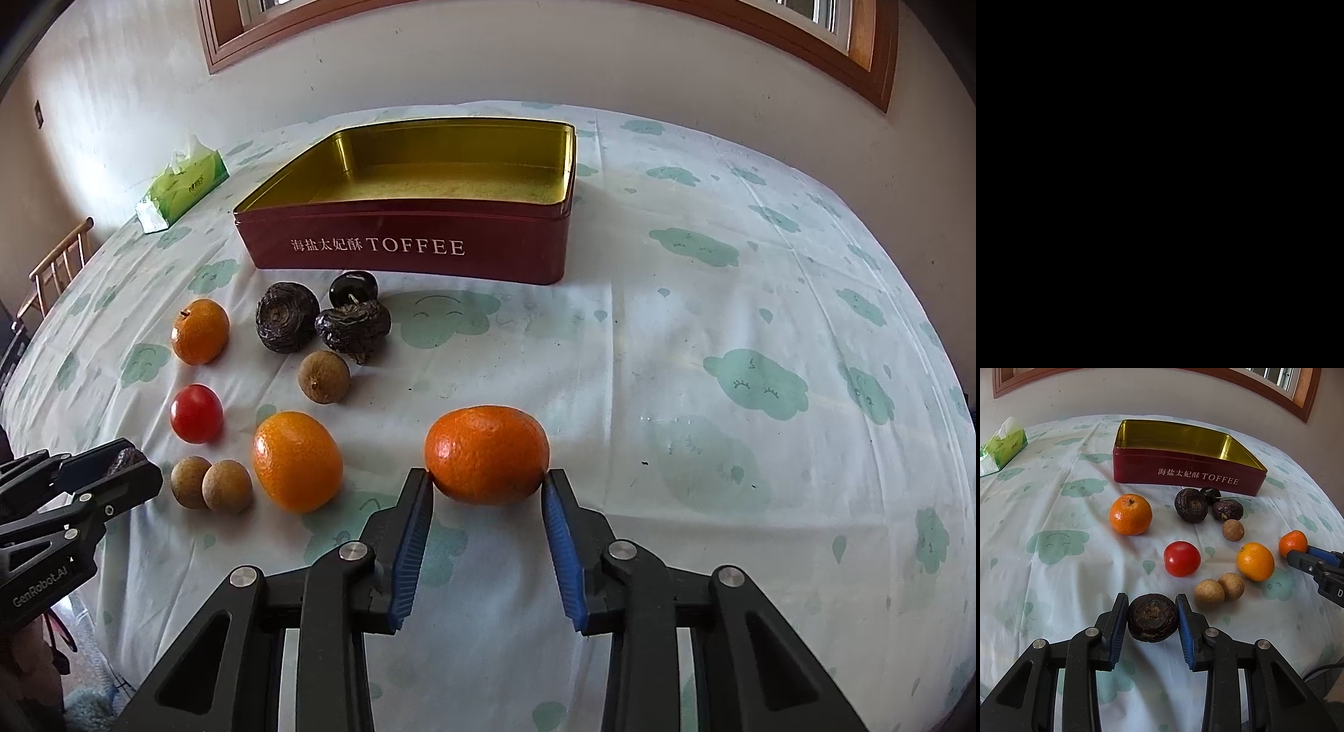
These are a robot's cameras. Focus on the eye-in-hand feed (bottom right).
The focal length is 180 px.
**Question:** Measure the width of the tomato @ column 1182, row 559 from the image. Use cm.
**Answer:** 3.1

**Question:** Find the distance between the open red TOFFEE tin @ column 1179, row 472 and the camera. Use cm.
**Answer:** 21.3

